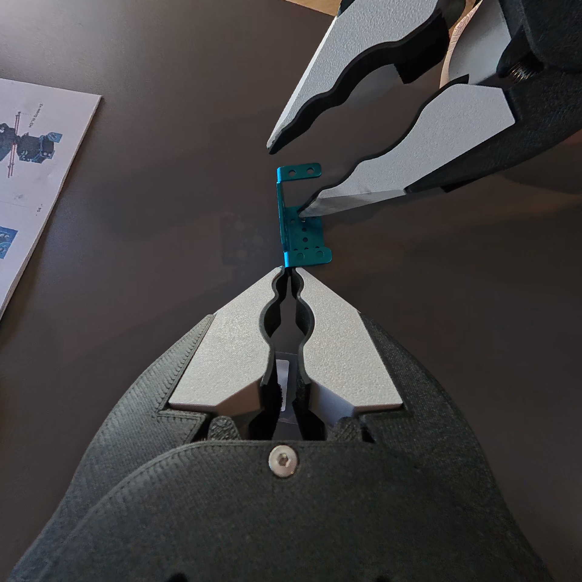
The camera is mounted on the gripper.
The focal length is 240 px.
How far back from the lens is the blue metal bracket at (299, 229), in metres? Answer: Approx. 0.161 m.
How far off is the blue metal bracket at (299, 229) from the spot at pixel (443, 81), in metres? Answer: Approx. 0.126 m.
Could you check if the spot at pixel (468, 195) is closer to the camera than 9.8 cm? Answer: No.
